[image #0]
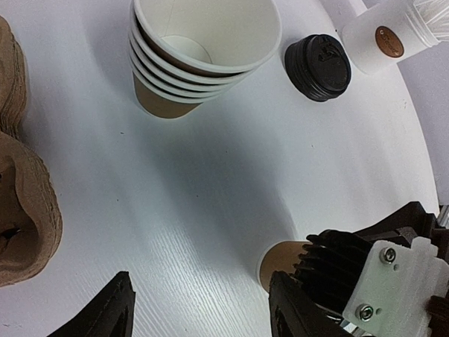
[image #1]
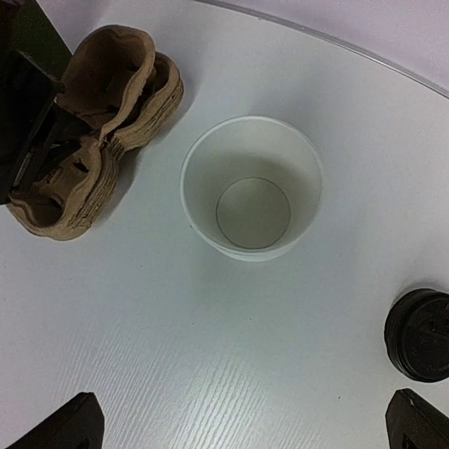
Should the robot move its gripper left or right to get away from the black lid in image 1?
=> left
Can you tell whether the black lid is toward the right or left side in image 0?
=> right
